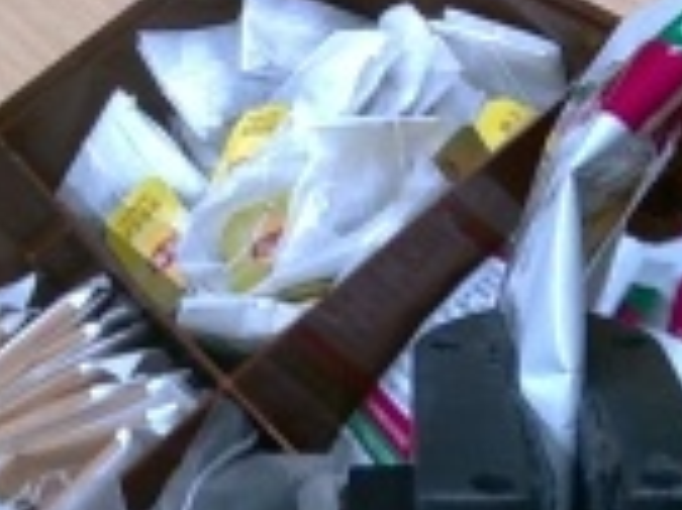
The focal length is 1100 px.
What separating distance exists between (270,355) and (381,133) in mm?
66

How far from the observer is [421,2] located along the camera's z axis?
32.5cm

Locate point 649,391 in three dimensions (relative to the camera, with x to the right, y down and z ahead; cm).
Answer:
(2.5, 1.1, 8.8)

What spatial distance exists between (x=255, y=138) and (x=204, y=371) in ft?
0.248

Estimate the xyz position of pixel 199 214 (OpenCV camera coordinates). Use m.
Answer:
(-0.034, -0.010, 0.279)

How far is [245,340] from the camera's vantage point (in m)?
0.271

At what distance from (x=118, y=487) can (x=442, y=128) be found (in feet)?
0.393

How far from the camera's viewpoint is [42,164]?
0.335m

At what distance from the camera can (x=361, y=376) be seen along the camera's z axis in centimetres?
26.9

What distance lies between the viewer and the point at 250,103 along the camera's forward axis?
32.3 cm

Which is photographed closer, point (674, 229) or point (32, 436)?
point (32, 436)

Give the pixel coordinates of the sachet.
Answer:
(593,159)

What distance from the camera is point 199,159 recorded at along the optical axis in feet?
1.094

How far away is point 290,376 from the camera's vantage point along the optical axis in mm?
256

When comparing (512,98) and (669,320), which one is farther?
(512,98)

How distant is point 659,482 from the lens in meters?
0.074

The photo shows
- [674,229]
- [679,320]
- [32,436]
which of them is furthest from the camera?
[674,229]
